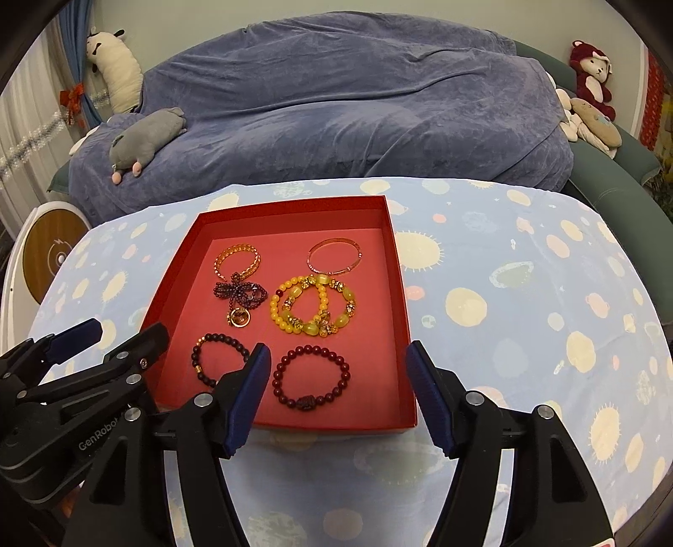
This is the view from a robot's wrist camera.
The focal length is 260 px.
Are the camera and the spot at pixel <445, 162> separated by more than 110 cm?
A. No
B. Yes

A

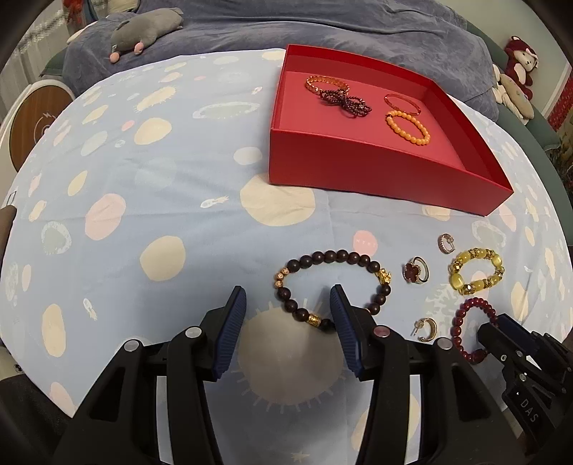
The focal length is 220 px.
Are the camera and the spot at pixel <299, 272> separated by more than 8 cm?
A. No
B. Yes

B

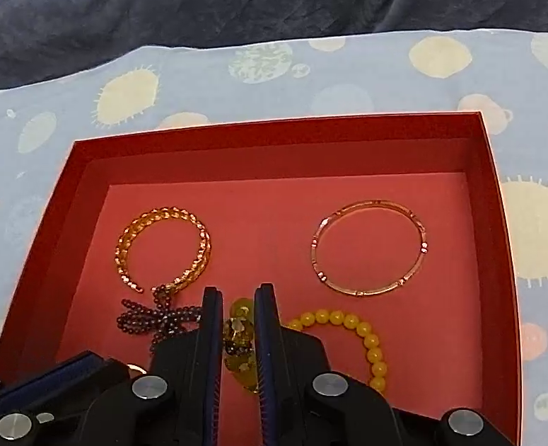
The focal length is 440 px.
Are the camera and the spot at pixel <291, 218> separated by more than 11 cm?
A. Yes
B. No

A

